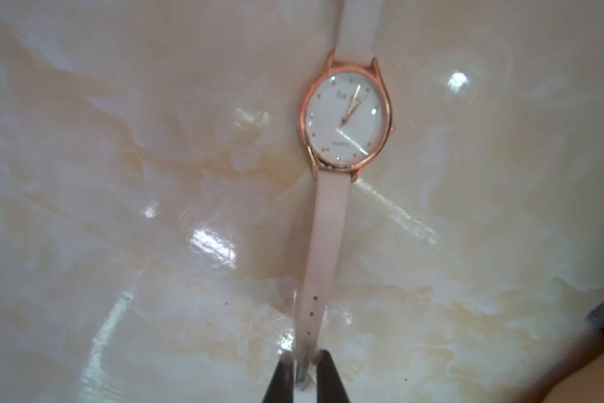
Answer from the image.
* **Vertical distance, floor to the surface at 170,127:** 0.0 cm
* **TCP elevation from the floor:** 2.2 cm
